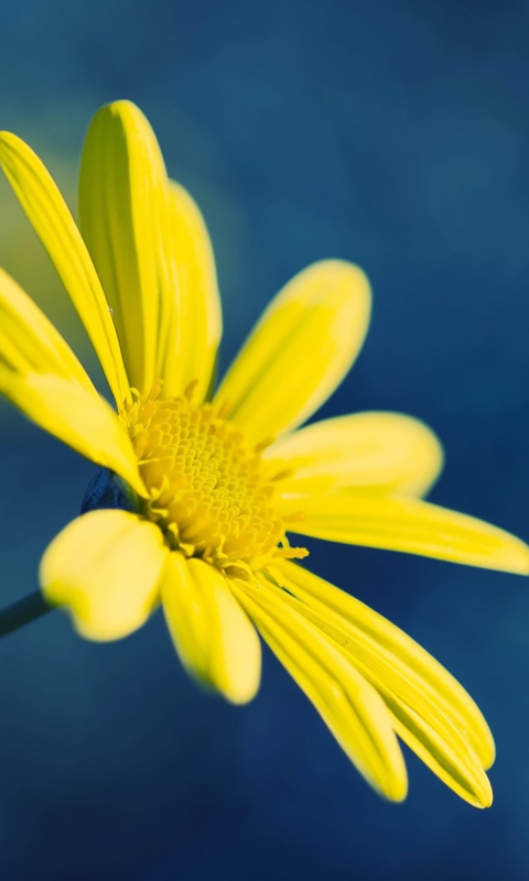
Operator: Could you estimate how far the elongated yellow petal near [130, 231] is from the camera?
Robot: 13 cm
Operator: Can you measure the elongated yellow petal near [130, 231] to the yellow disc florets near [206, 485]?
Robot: 2 cm
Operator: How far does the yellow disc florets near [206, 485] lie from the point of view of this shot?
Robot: 12 cm
